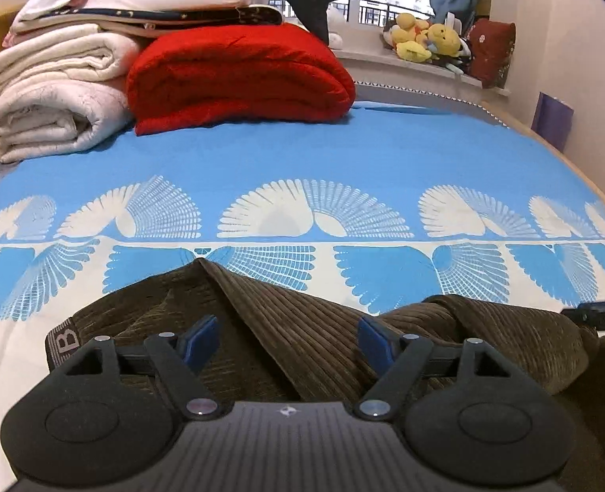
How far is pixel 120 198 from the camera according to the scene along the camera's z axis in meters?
0.434

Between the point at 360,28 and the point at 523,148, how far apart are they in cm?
135.7

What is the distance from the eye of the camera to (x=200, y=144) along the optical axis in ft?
1.936

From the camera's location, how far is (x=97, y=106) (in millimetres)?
526

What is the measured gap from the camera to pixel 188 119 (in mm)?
643

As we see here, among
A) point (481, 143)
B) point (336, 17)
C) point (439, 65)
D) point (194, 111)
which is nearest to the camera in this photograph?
point (194, 111)

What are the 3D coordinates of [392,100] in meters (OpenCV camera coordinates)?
(0.327, -0.520, 0.922)

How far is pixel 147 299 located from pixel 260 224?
192mm

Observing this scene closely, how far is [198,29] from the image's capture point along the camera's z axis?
0.550 m

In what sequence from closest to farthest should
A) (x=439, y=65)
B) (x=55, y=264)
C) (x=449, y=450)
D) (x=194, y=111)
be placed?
1. (x=449, y=450)
2. (x=55, y=264)
3. (x=194, y=111)
4. (x=439, y=65)

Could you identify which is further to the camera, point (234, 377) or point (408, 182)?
point (408, 182)

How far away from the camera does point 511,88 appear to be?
103.0cm

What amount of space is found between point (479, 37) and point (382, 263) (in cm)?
144.3

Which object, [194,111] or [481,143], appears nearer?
[194,111]

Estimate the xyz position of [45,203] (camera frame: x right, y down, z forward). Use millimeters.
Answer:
(-528, -90, 424)

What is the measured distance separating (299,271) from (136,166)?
1.400 feet

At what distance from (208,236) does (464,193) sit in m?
0.473

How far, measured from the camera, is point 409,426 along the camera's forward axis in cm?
5.1

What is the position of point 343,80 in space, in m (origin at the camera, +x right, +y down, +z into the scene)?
(0.104, -0.412, 0.641)

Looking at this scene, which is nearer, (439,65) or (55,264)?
(55,264)

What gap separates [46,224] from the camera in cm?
37.6

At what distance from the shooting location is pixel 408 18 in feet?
3.354

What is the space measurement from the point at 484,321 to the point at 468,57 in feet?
4.848
